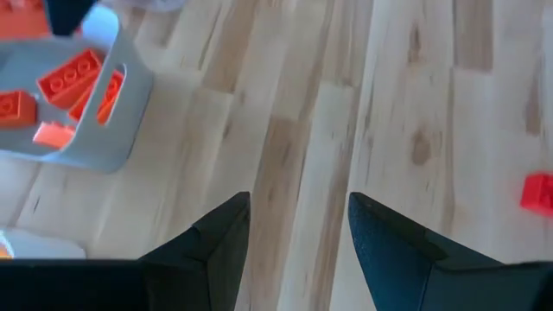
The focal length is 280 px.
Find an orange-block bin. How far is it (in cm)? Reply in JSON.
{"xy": [18, 103], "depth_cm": 28.6}
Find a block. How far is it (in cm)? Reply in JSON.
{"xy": [54, 135], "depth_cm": 25.9}
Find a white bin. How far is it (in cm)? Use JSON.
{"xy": [98, 148], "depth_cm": 23.8}
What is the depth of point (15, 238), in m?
0.26
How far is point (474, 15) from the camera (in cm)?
31.1
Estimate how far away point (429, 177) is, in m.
0.27
